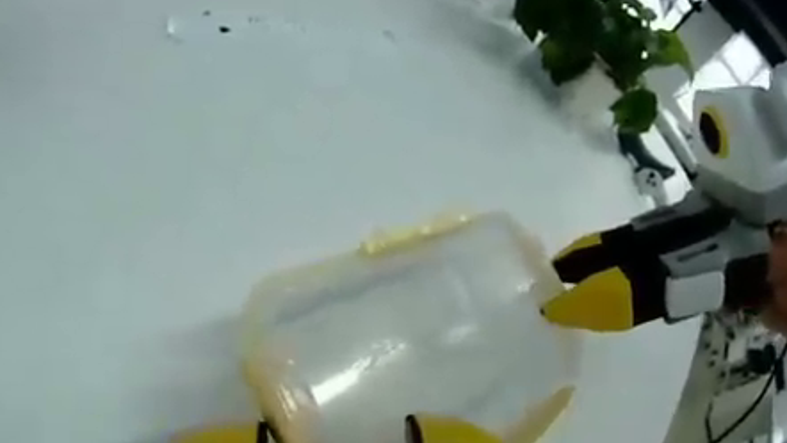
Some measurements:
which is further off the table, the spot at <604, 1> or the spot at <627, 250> The spot at <604, 1>
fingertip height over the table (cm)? About 7.0 cm
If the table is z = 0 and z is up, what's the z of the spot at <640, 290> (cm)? About 12.7 cm
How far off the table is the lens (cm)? About 19.4 cm
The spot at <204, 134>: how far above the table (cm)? About 0.0 cm
